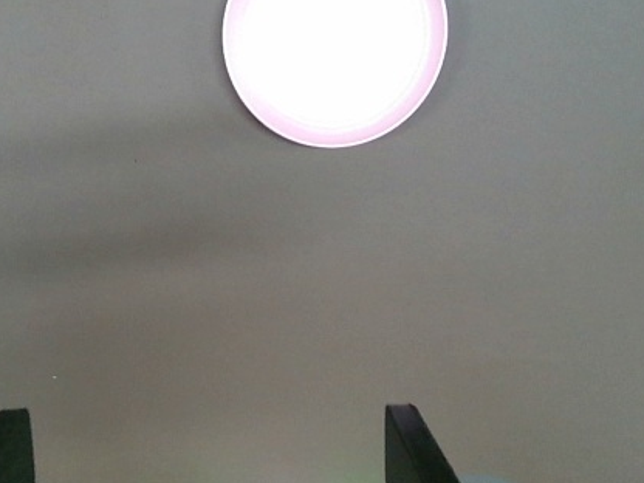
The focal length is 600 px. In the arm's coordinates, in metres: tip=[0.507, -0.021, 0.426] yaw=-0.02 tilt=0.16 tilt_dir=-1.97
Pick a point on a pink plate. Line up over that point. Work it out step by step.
Pink plate: at (335, 16)
Going straight down, the gripper lands at: (259, 143)
Error right in the picture: about 0.069 m
Error up in the picture: about 0.116 m
Picture right, in the arm's axes = (cos(yaw), sin(yaw)) = (cos(-0.02), sin(-0.02)) = (1.000, -0.020)
Picture up, in the arm's axes = (-sin(yaw), cos(yaw)) = (0.020, 1.000)
Move = error right * picture right + error up * picture up = 0.069 * (1.000, -0.020) + 0.116 * (0.020, 1.000) = (0.071, 0.115) m
New position = tip + move = (0.507, -0.021) + (0.071, 0.115) = (0.578, 0.094) m
Length of the move = sqrt(0.071^2 + 0.115^2) = 0.135 m
Lined up already (within 0.02 m)? 0.135 >= 0.02, so no
